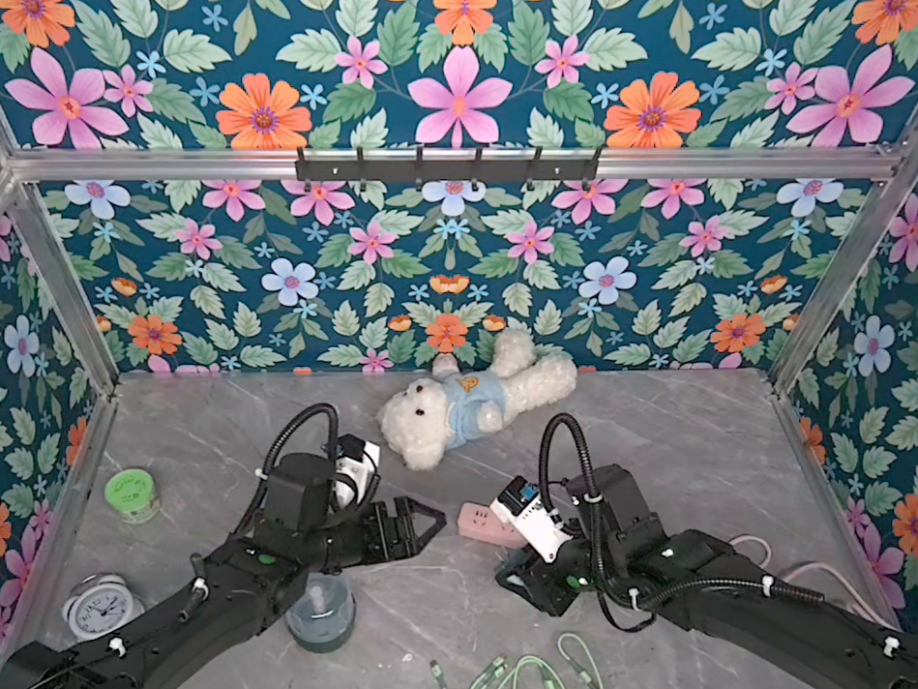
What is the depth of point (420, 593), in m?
0.973
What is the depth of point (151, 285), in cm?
112.0
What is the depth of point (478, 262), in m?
1.094
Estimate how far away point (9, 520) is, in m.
1.000
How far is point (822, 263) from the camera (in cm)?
109.3
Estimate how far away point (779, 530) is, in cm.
103.4
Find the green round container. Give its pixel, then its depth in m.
(131, 492), 1.020 m
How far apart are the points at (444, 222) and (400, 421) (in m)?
0.300
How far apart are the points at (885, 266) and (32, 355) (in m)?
1.254
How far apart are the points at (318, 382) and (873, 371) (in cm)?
85.9
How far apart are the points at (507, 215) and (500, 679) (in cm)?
64.6
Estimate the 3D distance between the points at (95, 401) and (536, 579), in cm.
87.6
